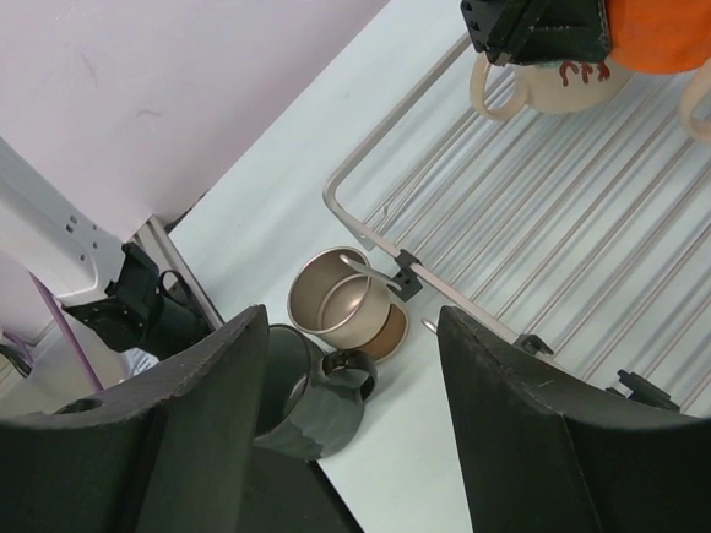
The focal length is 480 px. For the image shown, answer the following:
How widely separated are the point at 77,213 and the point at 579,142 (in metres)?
0.446

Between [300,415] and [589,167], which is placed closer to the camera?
[300,415]

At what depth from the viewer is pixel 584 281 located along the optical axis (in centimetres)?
35.7

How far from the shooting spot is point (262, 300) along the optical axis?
21.42 inches

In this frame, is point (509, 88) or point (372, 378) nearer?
point (372, 378)

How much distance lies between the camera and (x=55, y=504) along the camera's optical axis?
5.1cm

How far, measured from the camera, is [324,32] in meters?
0.799

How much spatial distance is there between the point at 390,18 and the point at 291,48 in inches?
6.73

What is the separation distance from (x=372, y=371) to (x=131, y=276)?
0.874 ft

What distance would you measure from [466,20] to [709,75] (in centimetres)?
13.8

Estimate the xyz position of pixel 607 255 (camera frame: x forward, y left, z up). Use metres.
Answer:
(0.357, -0.189, 0.008)

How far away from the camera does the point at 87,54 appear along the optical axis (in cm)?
63.9

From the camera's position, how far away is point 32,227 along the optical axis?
14.65 inches

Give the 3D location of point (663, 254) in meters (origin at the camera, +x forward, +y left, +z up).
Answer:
(0.335, -0.218, 0.009)

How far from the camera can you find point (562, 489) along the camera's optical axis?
6.1 cm

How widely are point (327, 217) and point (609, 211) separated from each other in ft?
0.971

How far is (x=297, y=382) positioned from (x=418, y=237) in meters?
0.197

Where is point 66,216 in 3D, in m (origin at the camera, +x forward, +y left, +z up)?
(0.403, 0.245, 0.043)

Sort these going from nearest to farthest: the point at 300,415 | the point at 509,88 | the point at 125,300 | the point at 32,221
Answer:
the point at 300,415 → the point at 32,221 → the point at 125,300 → the point at 509,88

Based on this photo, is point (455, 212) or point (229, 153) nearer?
point (455, 212)

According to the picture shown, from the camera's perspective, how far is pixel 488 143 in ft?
1.577

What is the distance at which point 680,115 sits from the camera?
0.945ft

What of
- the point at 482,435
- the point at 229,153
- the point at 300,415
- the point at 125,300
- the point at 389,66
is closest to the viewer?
the point at 482,435
